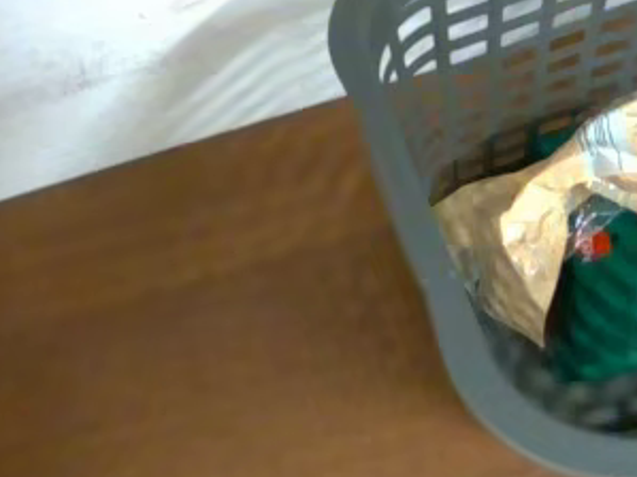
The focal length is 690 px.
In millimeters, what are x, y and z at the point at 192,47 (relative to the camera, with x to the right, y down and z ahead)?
(-109, -165, 602)

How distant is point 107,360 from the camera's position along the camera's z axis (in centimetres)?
62.4

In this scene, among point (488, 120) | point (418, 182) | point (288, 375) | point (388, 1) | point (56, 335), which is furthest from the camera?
point (56, 335)

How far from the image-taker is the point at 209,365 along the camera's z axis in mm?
606

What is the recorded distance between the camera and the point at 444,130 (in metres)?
0.524

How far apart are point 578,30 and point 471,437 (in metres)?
0.310

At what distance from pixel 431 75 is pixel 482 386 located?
252mm

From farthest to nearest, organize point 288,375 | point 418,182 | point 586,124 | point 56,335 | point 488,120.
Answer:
point 56,335
point 288,375
point 488,120
point 586,124
point 418,182

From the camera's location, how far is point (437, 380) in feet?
1.854

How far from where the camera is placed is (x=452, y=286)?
306 mm

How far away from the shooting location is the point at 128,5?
0.547 m

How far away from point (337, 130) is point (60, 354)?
33.9cm

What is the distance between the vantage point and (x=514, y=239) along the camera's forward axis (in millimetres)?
482

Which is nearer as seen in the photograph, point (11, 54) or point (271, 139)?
point (11, 54)

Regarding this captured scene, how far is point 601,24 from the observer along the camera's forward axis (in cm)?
47.6

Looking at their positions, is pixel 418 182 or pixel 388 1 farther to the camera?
pixel 388 1

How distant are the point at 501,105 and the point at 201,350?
32.6 cm

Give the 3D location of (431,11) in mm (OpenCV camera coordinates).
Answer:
(68, -137, 422)

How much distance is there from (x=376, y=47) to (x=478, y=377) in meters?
0.198

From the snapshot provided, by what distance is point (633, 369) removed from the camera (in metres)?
0.457

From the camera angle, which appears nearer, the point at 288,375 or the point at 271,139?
the point at 288,375

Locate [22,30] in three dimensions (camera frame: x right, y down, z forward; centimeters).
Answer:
(-23.5, -16.5, 54.6)

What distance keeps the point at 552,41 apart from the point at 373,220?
0.227 m
